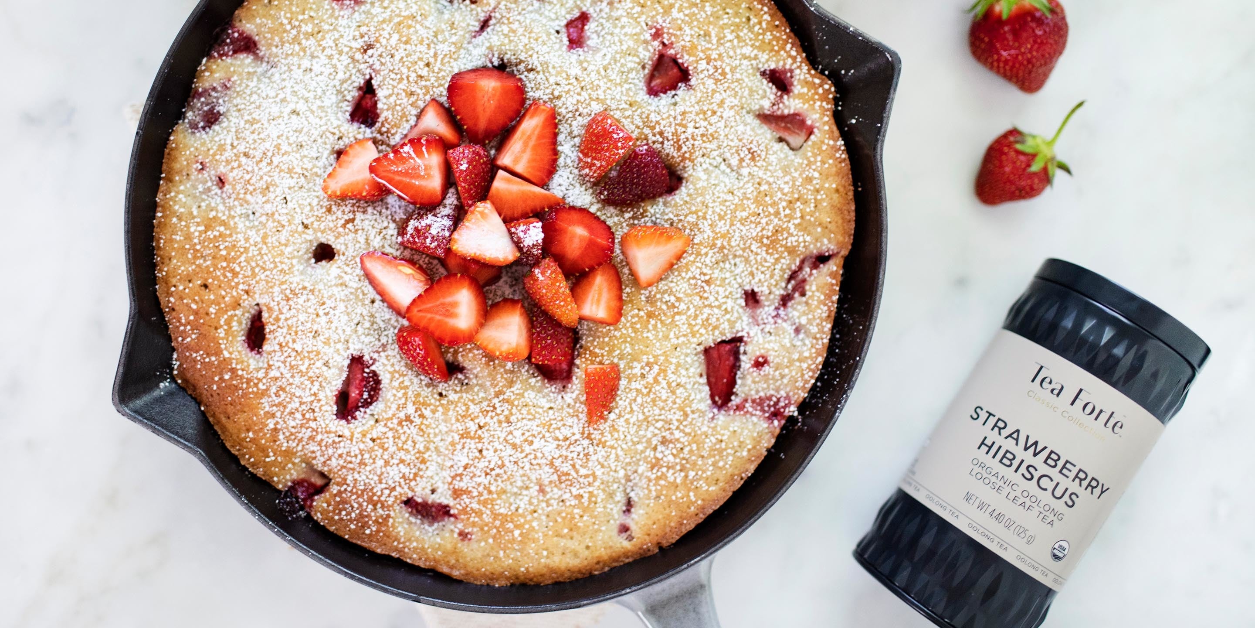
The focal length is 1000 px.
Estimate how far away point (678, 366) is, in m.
0.367
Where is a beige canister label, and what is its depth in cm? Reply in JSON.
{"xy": [1032, 456], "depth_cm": 37.8}
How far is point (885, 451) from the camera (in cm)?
43.7
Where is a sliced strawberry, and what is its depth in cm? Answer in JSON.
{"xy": [638, 179], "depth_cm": 35.2}
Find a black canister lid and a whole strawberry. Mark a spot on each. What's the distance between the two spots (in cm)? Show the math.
Black canister lid: at (1128, 308), depth: about 36.9 cm
Whole strawberry: at (1019, 166), depth: about 41.7 cm
Offset across the image: about 6.3 cm
Depth offset = 41.7 - 36.9 = 4.8 cm
Total distance = sqrt(offset across the image^2 + depth offset^2) = sqrt(6.3^2 + 4.8^2) = 7.9 cm
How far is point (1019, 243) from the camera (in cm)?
43.7
